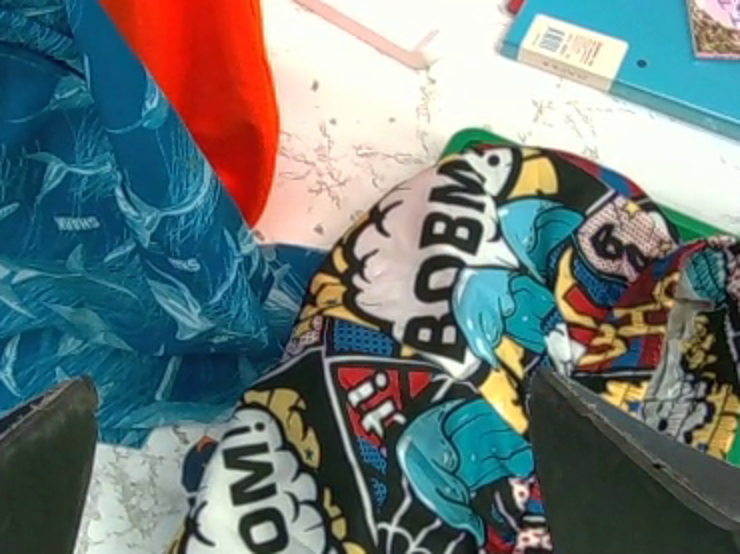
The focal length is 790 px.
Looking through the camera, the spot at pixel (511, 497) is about 38.8 centimeters away.
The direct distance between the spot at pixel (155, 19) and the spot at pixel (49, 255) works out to 15.3 centimeters.
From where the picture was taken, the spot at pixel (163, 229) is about 34.3 centimeters away.
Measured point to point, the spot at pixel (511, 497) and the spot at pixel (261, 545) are 12.4 centimeters apart.
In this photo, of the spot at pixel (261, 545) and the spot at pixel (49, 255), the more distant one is the spot at pixel (49, 255).
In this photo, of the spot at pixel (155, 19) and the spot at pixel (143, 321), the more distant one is the spot at pixel (143, 321).
